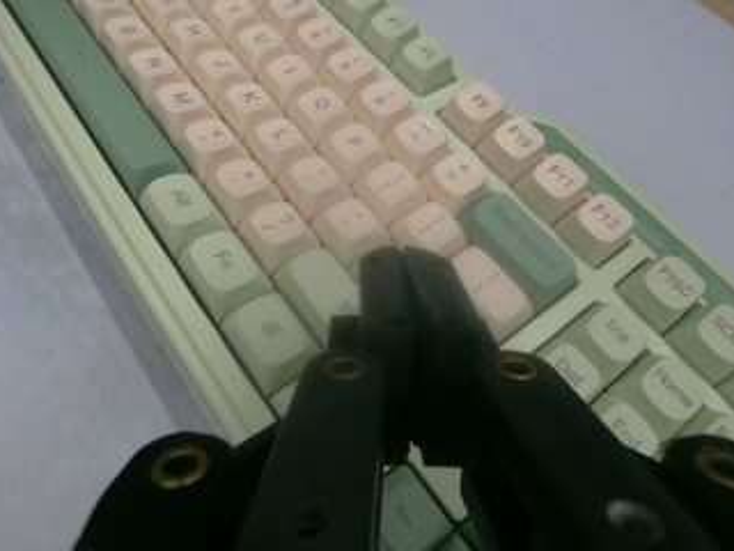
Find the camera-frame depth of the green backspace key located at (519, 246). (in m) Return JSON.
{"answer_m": 0.145}
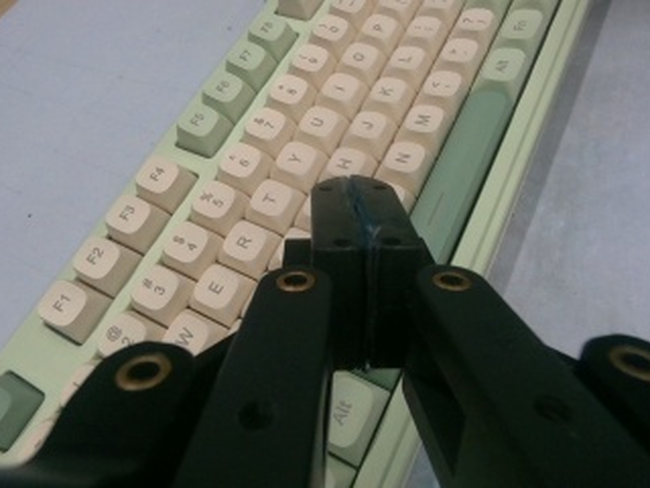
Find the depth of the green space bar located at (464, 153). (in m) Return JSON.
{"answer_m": 0.157}
